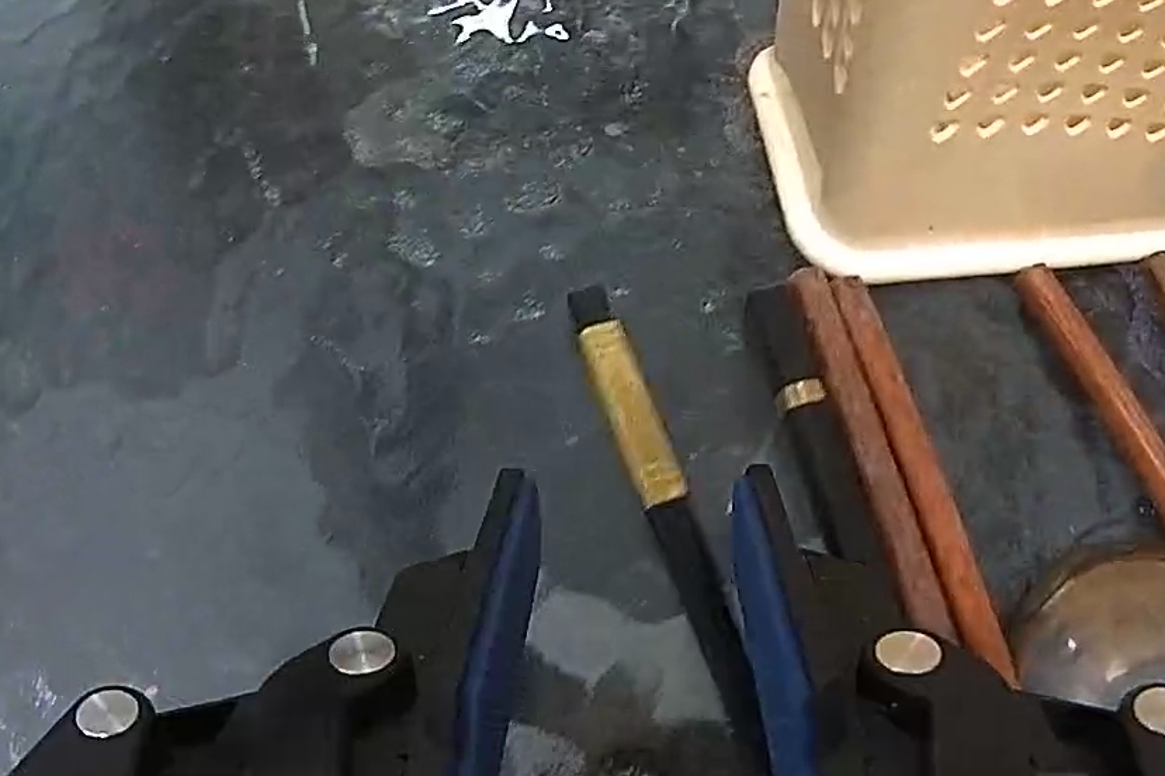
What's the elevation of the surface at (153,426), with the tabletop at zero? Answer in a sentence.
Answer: The surface at (153,426) is 0.0 cm above the tabletop.
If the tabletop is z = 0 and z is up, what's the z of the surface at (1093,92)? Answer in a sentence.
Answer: The surface at (1093,92) is 4.8 cm above the tabletop.
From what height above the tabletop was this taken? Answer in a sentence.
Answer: The camera is 13.2 cm above the tabletop.
